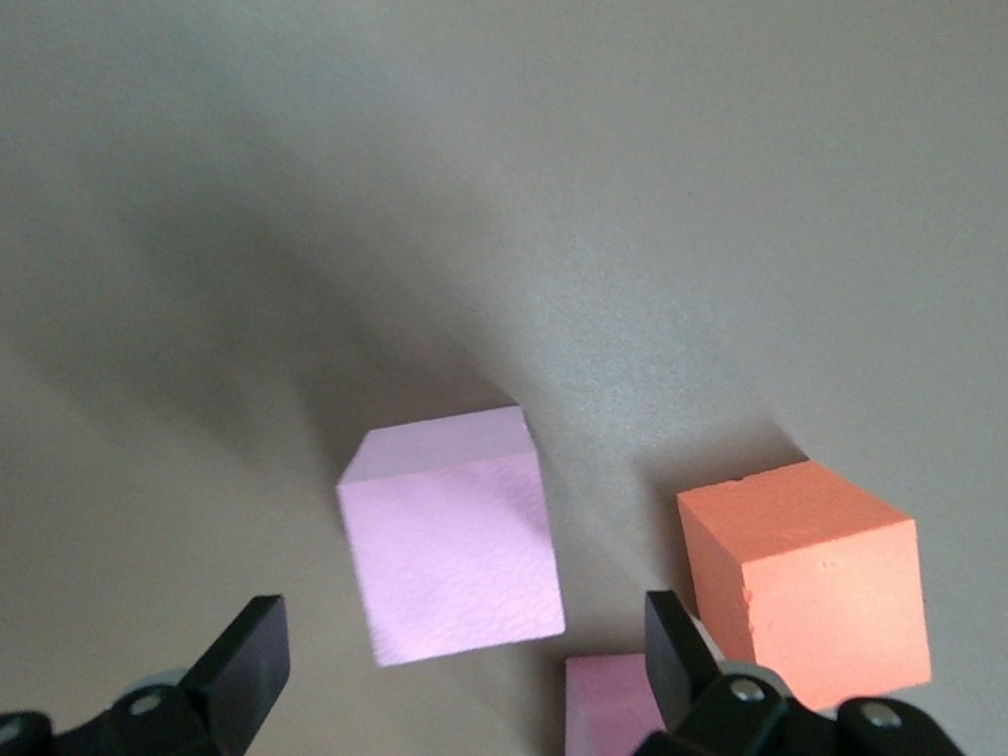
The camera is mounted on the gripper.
Taking horizontal pixel position as a number rising toward the right, does the orange block at 804,563 score lower than the pink block at 443,503? no
Is the x-value of the pink block at 443,503 larger than that of the orange block at 804,563 in the image? no
